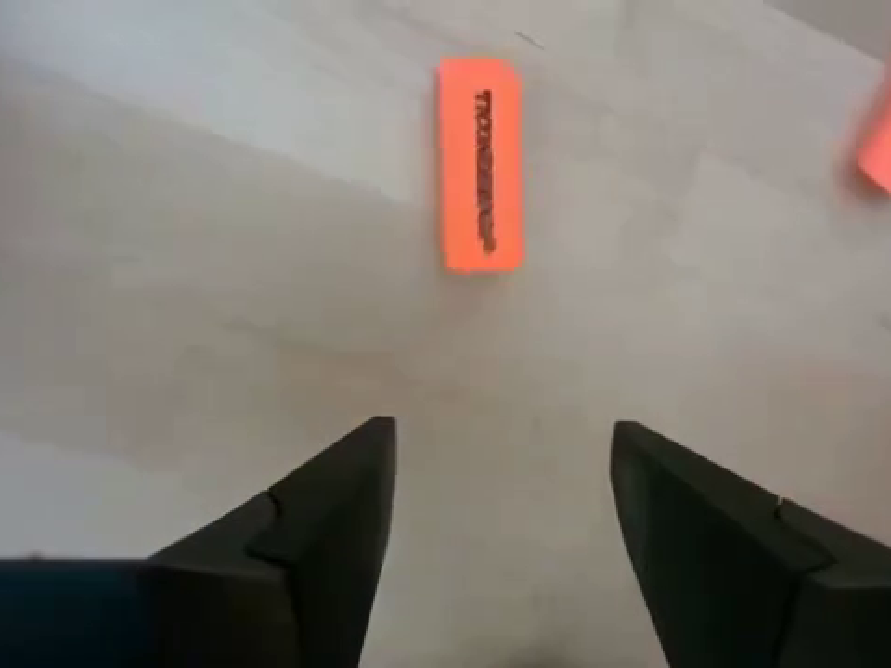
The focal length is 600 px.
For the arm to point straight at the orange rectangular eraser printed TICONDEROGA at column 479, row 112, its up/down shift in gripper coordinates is 2.3 in up.
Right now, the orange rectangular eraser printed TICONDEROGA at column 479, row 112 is 3.8 in from the gripper tips.
